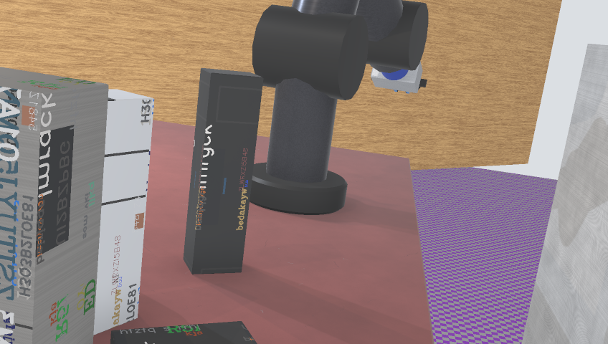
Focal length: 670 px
<question>What's the z-distance of the box at (221,170) from the camera, in m? Use a full sentence.</question>
<answer>Looking through the camera, the box at (221,170) is about 0.591m away.</answer>
<question>Estimate the camera's range to the spot at (200,255). [m] Use a full sentence.</question>
<answer>From where the picture was taken, the spot at (200,255) is about 0.604m away.</answer>
<question>Camera distance of the spot at (457,71), in m? Use a full sentence.</question>
<answer>The spot at (457,71) sits 4.529m from the camera.</answer>
<question>Tell me the distance between the camera and the spot at (344,16). [m] Use a full sentence.</question>
<answer>The camera sees the spot at (344,16) at a depth of 0.807m.</answer>
<question>dist the spot at (52,317) to the box at (221,170), in m? Use a full sentence.</question>
<answer>The spot at (52,317) and the box at (221,170) are 0.257m apart.</answer>
<question>What's the distance from my viewpoint to the spot at (249,207), in m? Use a full sentence.</question>
<answer>From where the picture was taken, the spot at (249,207) is about 0.834m away.</answer>
